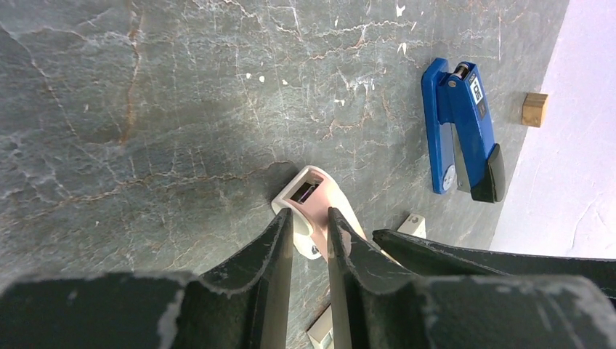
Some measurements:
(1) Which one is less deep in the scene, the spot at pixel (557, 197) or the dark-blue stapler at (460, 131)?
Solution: The dark-blue stapler at (460, 131).
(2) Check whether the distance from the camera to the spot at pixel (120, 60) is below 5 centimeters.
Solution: No.
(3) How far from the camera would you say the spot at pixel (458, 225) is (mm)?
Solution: 459 millimeters.
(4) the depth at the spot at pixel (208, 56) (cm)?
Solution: 12 centimeters.
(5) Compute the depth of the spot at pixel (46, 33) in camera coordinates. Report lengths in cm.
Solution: 8 centimeters.
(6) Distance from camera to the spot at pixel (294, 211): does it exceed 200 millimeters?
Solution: No.
